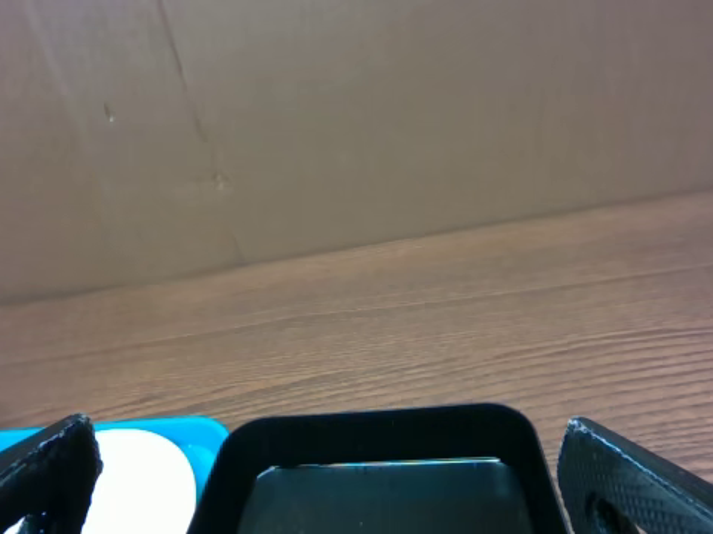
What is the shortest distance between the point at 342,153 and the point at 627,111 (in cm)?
33.6

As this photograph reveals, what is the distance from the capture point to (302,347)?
45.6 centimetres

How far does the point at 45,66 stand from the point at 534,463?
0.62 m

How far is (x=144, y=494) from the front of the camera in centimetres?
31.4

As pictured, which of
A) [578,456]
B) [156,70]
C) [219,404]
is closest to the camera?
[578,456]

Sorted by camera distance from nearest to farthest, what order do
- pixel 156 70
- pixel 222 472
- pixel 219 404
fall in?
pixel 222 472 → pixel 219 404 → pixel 156 70

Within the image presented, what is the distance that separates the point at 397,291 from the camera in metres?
0.52

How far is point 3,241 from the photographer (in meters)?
0.63

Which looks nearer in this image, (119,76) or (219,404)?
(219,404)

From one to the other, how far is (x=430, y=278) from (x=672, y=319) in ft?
0.72

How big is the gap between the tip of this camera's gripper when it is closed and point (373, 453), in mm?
235

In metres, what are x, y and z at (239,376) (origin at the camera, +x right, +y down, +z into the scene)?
(-0.106, 0.099, 0.431)

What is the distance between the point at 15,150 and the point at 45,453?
2.123 feet

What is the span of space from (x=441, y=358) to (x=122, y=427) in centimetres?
26.1

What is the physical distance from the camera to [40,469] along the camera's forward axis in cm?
7.4

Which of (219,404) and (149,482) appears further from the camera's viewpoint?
(219,404)

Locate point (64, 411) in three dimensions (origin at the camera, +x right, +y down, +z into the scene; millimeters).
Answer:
(-269, 134, 425)

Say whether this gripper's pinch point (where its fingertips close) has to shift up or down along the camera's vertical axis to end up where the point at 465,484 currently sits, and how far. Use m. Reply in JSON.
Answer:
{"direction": "down", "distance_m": 0.093}

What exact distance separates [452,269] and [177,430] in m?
0.33

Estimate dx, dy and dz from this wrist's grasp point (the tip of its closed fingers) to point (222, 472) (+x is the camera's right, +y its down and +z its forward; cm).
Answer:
(-7.5, 8.9, 19.0)

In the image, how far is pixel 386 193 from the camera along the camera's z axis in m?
0.61

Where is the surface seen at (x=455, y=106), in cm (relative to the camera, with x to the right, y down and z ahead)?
(11.4, -18.8, 56.7)

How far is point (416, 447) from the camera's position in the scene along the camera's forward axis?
30.9 centimetres

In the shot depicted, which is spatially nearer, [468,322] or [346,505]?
[346,505]

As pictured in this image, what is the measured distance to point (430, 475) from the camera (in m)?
0.30

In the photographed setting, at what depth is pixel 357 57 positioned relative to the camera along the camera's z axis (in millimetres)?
538

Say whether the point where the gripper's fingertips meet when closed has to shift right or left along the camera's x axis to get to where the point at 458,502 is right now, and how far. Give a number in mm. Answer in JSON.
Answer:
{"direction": "right", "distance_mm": 64}
